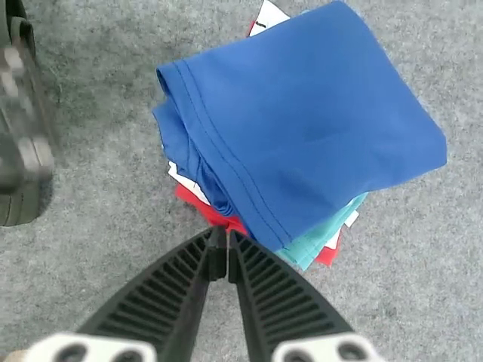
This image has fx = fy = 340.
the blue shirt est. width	16.8 cm
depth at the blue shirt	23.0 cm
